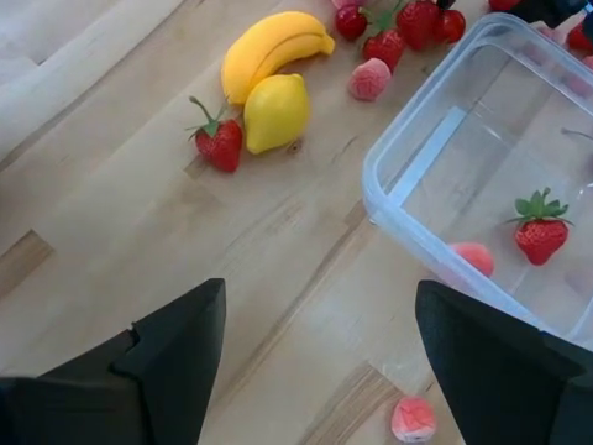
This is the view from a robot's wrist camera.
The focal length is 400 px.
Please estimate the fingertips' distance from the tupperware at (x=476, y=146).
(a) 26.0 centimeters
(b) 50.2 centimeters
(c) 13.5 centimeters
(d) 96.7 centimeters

a

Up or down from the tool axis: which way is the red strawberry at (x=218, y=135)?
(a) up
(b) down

a

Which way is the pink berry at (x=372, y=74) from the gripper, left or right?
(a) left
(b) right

b

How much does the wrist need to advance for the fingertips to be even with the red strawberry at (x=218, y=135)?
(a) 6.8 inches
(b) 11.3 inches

a

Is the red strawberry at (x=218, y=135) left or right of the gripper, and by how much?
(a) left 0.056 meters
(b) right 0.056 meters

a

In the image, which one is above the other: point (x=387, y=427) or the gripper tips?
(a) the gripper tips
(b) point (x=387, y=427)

a

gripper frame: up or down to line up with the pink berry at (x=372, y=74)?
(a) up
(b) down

a

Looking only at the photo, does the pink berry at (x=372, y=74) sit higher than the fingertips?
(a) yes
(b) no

a

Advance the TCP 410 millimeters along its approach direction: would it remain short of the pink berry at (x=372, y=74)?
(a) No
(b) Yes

a

